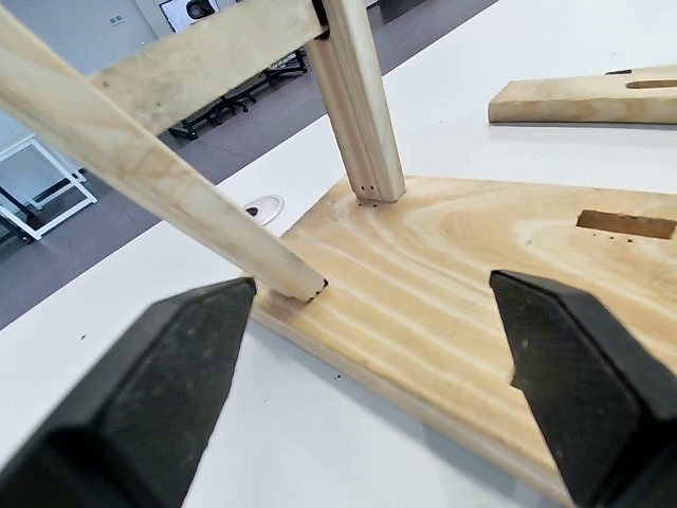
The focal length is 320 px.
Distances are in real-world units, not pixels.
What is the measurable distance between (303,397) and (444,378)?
0.280ft

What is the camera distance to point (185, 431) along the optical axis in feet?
0.208

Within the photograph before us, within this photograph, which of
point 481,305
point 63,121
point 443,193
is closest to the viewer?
point 63,121

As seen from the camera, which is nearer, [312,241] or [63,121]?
[63,121]

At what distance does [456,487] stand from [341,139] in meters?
0.205

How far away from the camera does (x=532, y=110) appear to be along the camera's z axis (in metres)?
0.288

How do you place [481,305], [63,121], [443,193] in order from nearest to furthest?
[63,121] → [481,305] → [443,193]

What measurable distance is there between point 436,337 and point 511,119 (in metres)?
0.261

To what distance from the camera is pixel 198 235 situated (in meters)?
0.140

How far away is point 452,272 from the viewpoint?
173mm

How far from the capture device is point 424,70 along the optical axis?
1.550 ft

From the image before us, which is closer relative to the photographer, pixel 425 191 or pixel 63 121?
pixel 63 121

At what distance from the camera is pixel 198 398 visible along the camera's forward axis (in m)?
0.068

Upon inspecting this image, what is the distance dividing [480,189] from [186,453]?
0.690 feet

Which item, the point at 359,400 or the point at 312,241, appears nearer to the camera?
the point at 359,400

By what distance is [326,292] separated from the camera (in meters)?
0.192

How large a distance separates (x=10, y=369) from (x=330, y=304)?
1.109 feet

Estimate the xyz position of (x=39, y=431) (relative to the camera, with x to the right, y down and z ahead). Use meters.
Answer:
(-0.042, 0.022, 0.043)

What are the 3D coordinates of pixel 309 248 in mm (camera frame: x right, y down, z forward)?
(-28, -16, 228)

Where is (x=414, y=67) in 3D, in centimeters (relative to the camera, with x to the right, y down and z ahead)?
(10.1, -30.9, 49.0)

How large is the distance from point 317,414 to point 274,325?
2.38 inches

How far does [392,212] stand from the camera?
0.227 metres

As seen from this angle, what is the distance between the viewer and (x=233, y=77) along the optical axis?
0.478 ft
